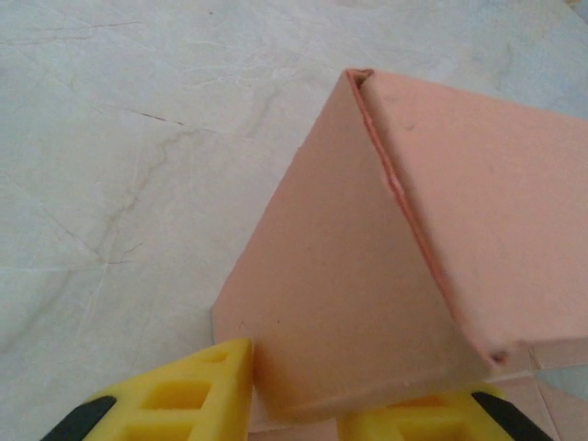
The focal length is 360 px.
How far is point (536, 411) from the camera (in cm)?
15.8
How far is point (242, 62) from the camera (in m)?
0.194
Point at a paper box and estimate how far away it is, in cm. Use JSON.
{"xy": [415, 252], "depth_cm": 4.5}
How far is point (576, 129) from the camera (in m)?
0.070
